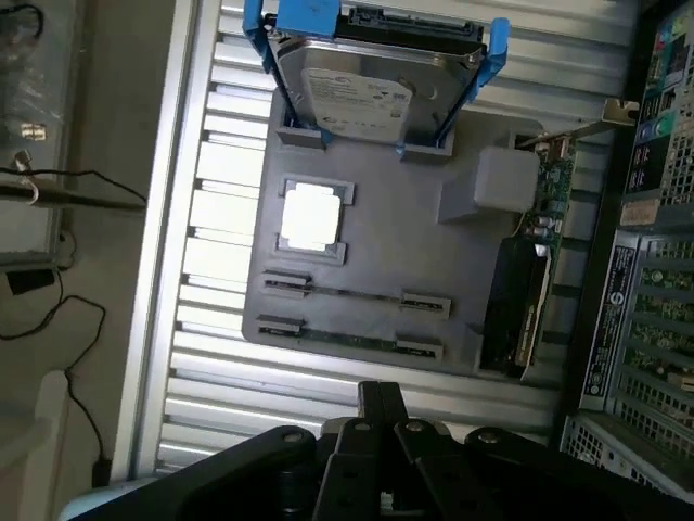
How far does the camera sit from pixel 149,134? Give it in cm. 119.0 cm
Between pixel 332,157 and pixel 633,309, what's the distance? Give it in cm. 25.8 cm
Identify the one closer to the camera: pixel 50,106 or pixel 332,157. pixel 332,157
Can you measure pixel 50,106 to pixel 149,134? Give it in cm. 24.2 cm
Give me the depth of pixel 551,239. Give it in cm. 26.9 cm
